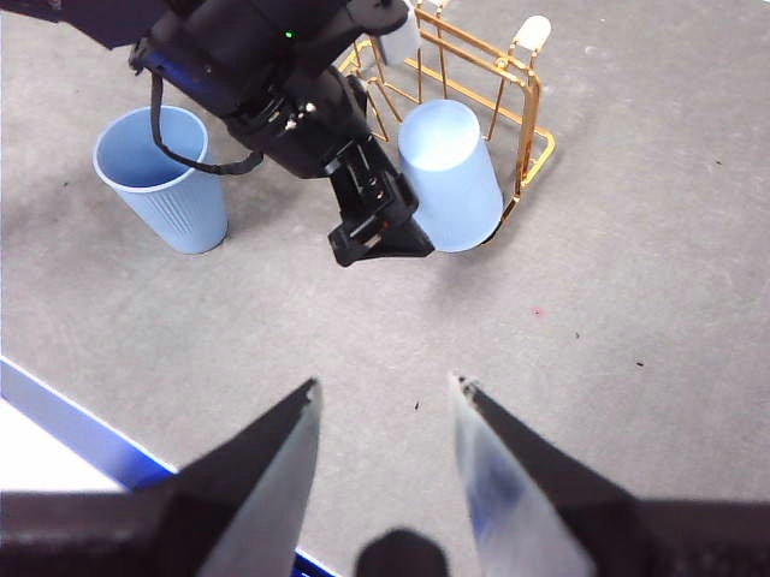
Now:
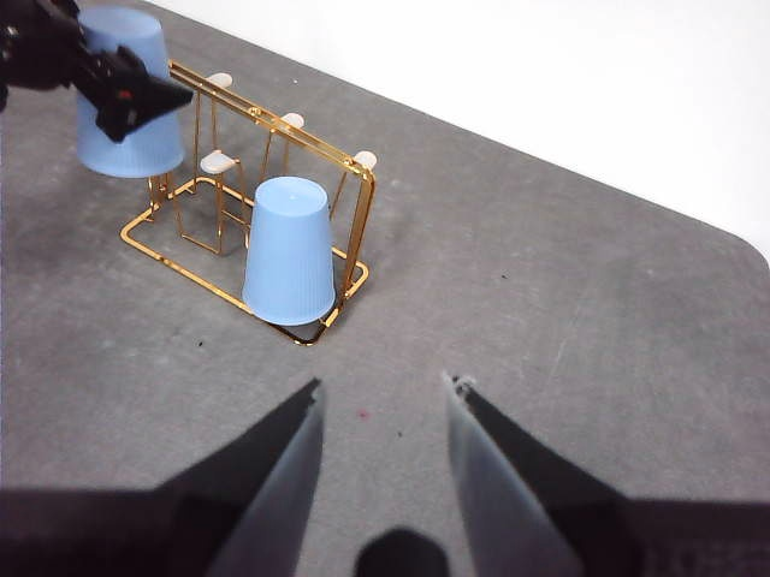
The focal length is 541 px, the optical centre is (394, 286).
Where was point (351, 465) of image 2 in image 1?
[524, 362]
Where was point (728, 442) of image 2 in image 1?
out of view
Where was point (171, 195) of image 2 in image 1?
hidden
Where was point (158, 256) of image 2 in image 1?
hidden
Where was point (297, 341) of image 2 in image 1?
hidden
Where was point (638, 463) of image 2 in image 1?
out of view
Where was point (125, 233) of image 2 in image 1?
hidden
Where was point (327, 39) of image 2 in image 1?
out of view
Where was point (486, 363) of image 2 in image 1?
[686, 265]
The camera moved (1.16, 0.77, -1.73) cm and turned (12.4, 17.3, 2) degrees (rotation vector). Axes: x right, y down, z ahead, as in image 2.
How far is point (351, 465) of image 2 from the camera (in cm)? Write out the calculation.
Same point in image 1: (524, 362)
Lens distortion: small
With the camera's turn undone = (524, 362) rotated by (-12.4, -17.3, -2) degrees = (365, 482)
Disparity in y = 482 - 465 = 17 px
Pixels from centre = 482 - 286 = 196 px
Depth = (focal length * move down - pixels from centre * move ahead) / disparity = (541 * 0.77 - 196 * (-1.73)) / 17 = (416.57 - (-339.08)) / 17 = 755.65 / 17 = 44.4 cm
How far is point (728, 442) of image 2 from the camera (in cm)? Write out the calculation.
Same point in image 1: out of view, so can't triangulate
Estimated depth ~ 56.1 cm
